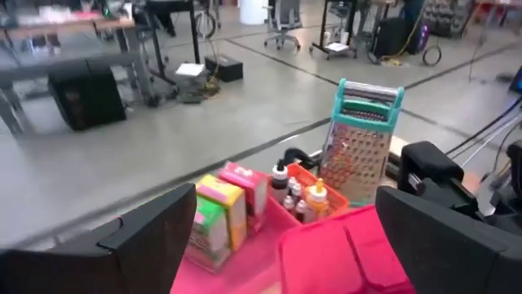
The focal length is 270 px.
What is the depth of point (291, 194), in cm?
53.4
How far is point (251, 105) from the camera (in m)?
2.949
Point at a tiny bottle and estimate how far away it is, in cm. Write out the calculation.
Pixel: (316, 197)
Opposite edges: (306, 202), (327, 196)
Size in the image = √((327 - 306)² + (202 - 196)²) = 22 px
Actual size ≈ 3.8 cm
Depth = focal length · actual size / size in the image = 270 · 3.8 / 22 = 46.6 cm
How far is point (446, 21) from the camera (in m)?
4.925
